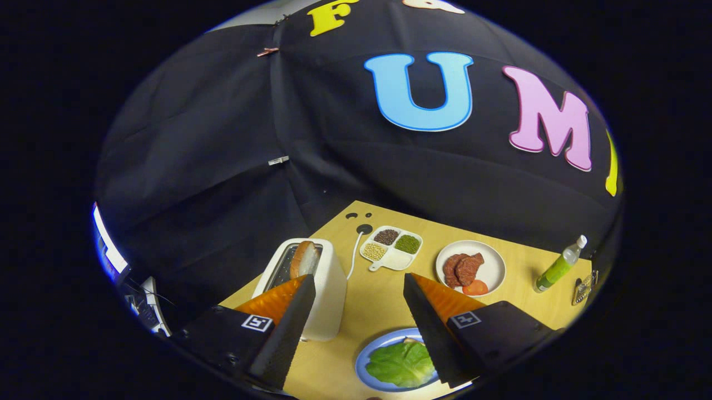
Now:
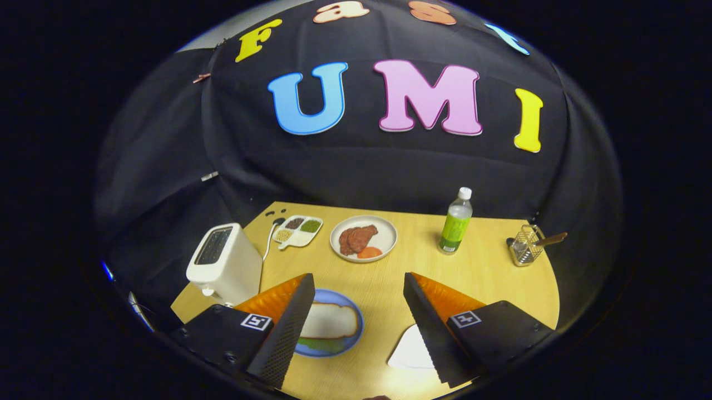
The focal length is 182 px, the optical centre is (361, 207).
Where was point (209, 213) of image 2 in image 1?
[272, 202]
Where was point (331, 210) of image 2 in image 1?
[428, 225]
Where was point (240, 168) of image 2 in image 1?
[317, 155]
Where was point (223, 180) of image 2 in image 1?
[294, 167]
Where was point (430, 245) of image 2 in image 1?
[527, 283]
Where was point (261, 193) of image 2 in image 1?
[339, 187]
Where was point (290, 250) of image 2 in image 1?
[382, 273]
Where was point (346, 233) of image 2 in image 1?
[453, 261]
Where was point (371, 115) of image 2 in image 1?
[499, 124]
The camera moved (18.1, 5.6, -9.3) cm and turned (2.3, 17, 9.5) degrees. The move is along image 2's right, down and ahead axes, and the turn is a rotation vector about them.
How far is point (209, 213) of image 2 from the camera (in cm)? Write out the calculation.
Same point in image 1: (272, 202)
Lens distortion: too large to triangulate
Depth: about 74.6 cm
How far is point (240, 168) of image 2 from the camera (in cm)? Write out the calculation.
Same point in image 1: (317, 155)
Lens distortion: too large to triangulate
Depth: about 79.8 cm
